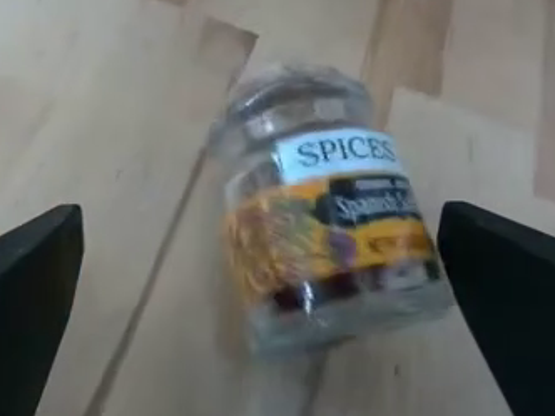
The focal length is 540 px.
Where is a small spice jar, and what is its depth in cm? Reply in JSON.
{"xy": [336, 268], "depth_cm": 9.5}
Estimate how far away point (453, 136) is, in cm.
15.6
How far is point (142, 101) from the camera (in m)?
0.150
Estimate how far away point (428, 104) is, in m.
0.160
